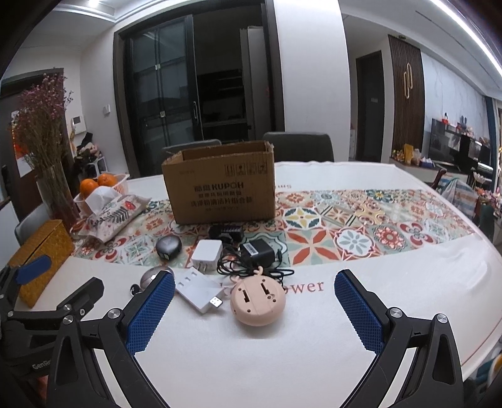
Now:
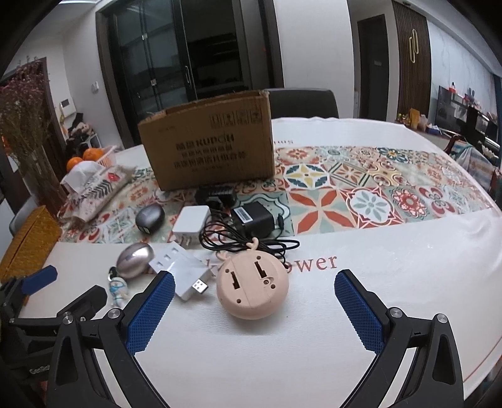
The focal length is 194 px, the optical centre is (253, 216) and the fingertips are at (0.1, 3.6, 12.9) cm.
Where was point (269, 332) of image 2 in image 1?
[270, 336]
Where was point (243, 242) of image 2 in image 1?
[250, 270]
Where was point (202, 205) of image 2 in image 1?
[215, 239]
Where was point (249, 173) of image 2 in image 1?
[254, 215]
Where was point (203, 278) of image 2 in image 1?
[218, 296]
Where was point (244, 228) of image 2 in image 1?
[252, 259]
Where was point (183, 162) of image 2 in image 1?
[199, 202]
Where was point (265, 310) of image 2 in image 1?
[268, 318]
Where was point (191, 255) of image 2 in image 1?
[208, 279]
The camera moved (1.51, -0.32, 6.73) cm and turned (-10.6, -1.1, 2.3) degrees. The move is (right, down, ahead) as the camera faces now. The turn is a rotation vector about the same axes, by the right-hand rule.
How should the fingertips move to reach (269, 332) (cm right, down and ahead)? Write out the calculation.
In image 1: (270, 336)
Lens distortion: too large to triangulate
Depth by eye ~ 16.1 cm
Right of the camera ~ 1.5 cm
Down from the camera ~ 11.1 cm
From the fingertips = (right, down, depth) - fingertips = (1.5, 11.1, 16.1) - (0.1, 3.6, 12.9) = (1.4, 7.5, 3.2) cm
Would the fingertips close on that exact spot? no
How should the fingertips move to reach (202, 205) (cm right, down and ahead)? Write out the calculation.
In image 1: (215, 239)
Lens distortion: too large to triangulate
Depth by eye ~ 30.6 cm
Right of the camera ~ -8.3 cm
Down from the camera ~ -1.8 cm
From the fingertips = (right, down, depth) - fingertips = (-8.3, -1.8, 30.6) - (0.1, 3.6, 12.9) = (-8.4, -5.4, 17.7) cm
Would the fingertips close on that exact spot? no
